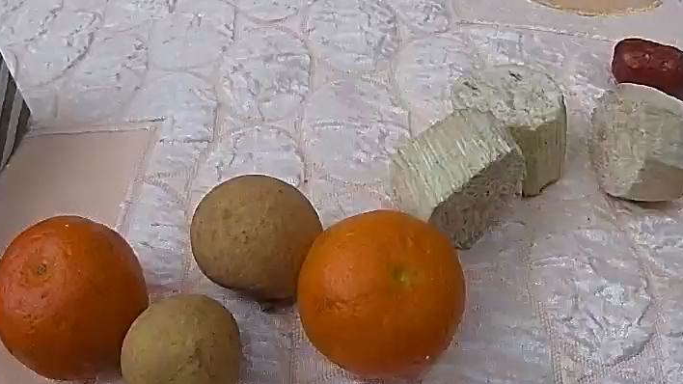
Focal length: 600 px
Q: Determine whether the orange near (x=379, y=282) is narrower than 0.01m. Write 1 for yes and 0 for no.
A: 0
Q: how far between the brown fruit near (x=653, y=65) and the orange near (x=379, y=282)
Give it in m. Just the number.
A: 0.123
